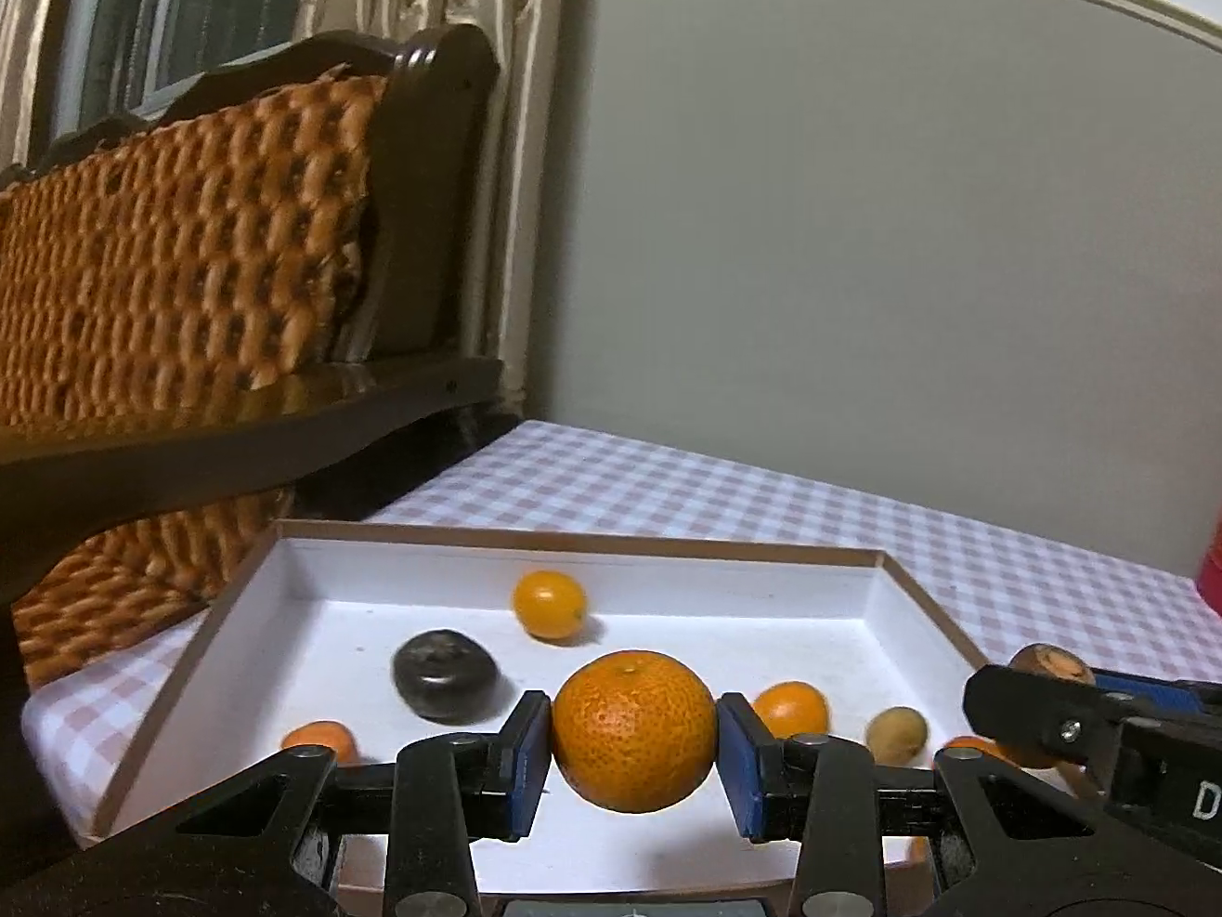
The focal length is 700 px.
Query: If the dark fruit at pixel x=443, y=674 and the large orange tangerine at pixel x=633, y=729 were lined up directly in front of the lens without changing how far each is from it, which would stay fully visible, the large orange tangerine at pixel x=633, y=729 or the dark fruit at pixel x=443, y=674?
Options: the dark fruit | the large orange tangerine
Result: the large orange tangerine
Query: If a cloth is pulled across the picture starting from the right edge, which gets covered first: the large orange tangerine at pixel x=633, y=729 or the dark fruit at pixel x=443, y=674?
Options: the dark fruit | the large orange tangerine
Result: the large orange tangerine
Query: If the true camera distance of the dark fruit at pixel x=443, y=674 were mistakenly recorded as the distance of the large orange tangerine at pixel x=633, y=729, would the recorded value for the large orange tangerine at pixel x=633, y=729 be too high or too low?
Options: too low | too high
Result: too high
Query: From the viewpoint of someone looking back toward the camera, is the yellowish fruit at pixel x=896, y=734 left of the large orange tangerine at pixel x=633, y=729?
Options: no | yes
Result: yes
